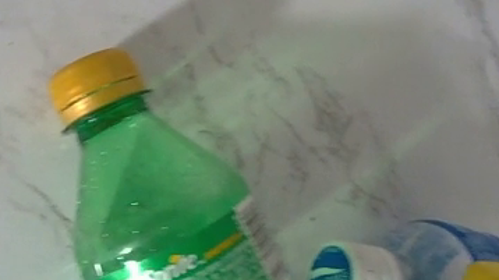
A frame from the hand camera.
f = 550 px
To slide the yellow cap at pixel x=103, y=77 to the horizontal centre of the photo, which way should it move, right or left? Right
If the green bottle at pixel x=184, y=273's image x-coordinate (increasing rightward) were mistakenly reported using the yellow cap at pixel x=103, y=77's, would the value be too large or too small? Too small
